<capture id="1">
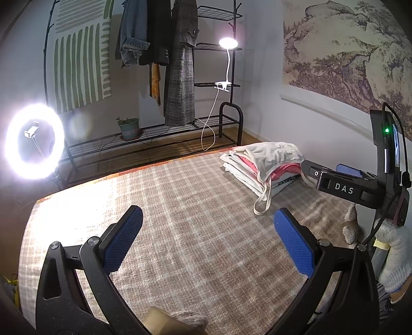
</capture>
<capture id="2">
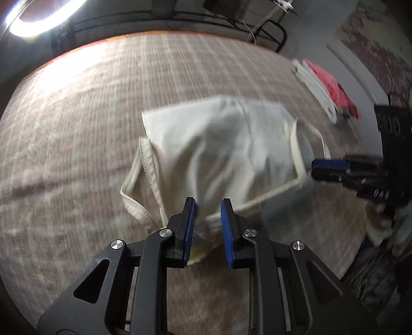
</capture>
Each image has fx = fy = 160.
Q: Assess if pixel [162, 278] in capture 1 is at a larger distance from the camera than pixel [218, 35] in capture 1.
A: No
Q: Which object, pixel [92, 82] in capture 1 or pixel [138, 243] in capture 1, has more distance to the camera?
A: Pixel [92, 82] in capture 1
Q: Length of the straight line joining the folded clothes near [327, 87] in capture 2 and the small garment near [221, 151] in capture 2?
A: 0.43m
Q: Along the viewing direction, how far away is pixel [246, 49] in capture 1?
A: 1.33m
